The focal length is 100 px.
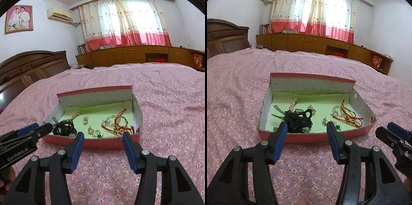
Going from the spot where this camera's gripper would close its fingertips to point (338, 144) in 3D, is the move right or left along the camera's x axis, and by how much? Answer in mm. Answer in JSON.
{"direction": "right", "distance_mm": 30}

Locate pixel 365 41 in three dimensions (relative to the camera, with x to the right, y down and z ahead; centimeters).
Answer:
(168.5, -176.6, 207.4)

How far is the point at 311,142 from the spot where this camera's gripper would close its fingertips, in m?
0.072

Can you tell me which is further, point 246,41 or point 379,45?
point 379,45

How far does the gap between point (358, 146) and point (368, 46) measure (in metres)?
3.141

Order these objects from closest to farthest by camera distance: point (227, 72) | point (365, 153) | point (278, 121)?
point (365, 153)
point (278, 121)
point (227, 72)

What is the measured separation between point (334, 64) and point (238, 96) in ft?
1.854

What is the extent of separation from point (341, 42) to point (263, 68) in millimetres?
2148

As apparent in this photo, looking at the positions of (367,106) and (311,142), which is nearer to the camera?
(311,142)

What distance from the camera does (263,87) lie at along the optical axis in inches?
13.17

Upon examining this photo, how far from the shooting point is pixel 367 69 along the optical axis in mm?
799

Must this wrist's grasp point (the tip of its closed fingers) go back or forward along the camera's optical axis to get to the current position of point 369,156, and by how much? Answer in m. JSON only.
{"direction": "back", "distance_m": 0.070}

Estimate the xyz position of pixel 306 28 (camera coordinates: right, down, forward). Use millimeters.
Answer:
(-41, -1809, 1857)

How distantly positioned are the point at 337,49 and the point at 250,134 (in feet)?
8.040

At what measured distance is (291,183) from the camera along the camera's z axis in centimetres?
12.4

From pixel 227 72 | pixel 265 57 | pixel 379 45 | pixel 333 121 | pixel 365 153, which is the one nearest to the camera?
pixel 365 153

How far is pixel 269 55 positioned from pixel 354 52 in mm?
2011

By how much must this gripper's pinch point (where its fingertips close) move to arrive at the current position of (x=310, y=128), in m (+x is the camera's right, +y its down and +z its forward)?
(0.007, 0.029, 0.091)

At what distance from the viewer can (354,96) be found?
31.0cm

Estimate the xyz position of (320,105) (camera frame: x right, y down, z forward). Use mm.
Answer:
(34, 11, 292)

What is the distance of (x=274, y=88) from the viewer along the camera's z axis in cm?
27.3

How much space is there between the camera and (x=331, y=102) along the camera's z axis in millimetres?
309

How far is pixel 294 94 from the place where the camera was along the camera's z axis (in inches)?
11.52

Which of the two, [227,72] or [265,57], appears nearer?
[227,72]

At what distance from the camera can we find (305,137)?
163 mm

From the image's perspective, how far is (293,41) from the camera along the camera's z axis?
5.898 feet

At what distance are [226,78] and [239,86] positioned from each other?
0.137m
